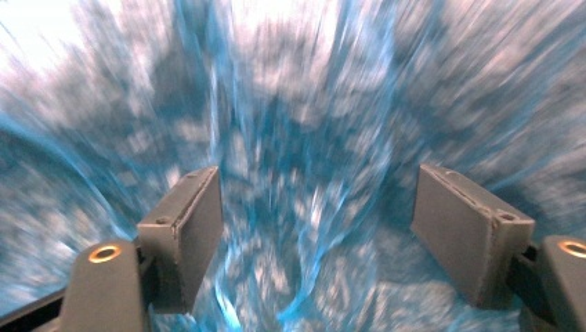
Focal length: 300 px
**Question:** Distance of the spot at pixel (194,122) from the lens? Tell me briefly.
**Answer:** It's 10.1 cm away.

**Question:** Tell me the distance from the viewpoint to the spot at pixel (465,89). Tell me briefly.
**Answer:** That's 8.8 cm.

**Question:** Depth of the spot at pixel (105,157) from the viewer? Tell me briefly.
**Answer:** That's 10.0 cm.

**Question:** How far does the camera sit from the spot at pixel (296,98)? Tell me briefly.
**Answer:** It's about 9.4 cm away.

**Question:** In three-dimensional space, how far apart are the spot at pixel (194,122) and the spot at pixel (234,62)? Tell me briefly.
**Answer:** Around 2.5 cm.

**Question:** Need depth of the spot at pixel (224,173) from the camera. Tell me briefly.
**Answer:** About 11.0 cm from the camera.

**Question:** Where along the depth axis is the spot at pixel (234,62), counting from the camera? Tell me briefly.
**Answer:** The spot at pixel (234,62) sits about 9.1 cm away.

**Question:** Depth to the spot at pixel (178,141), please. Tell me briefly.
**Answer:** 10.4 cm from the camera.

